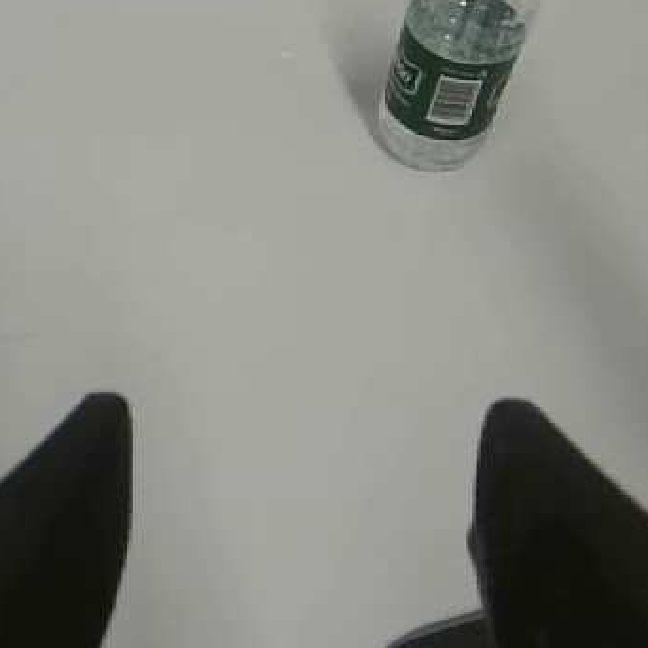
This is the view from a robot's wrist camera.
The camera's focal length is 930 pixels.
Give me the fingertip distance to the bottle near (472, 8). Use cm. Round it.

30 cm.

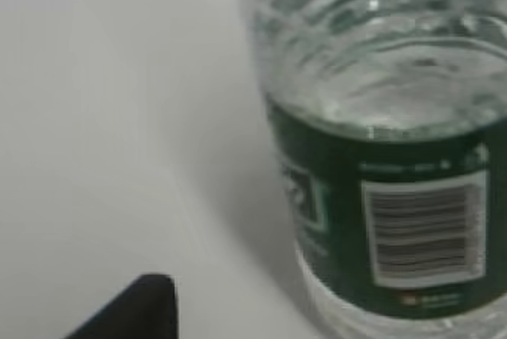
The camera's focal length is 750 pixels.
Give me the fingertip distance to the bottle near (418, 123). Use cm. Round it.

3 cm.

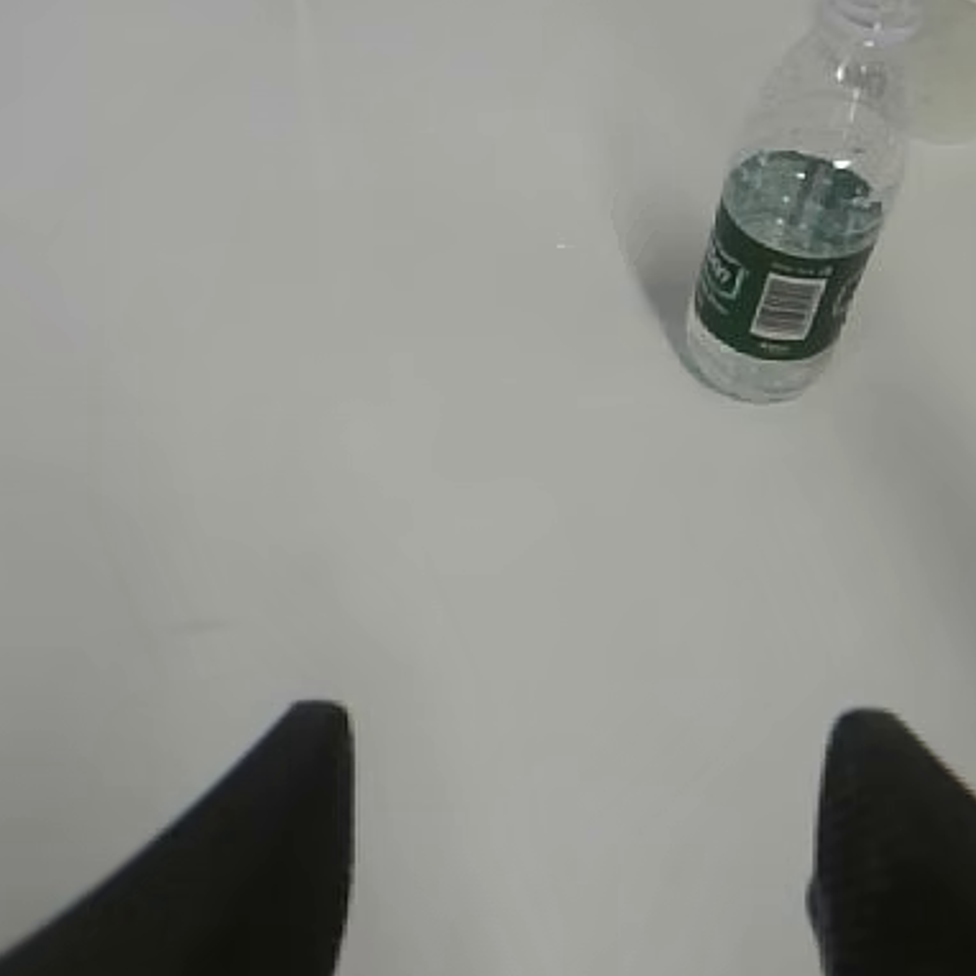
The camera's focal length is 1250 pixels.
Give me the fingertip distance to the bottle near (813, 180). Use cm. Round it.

30 cm.

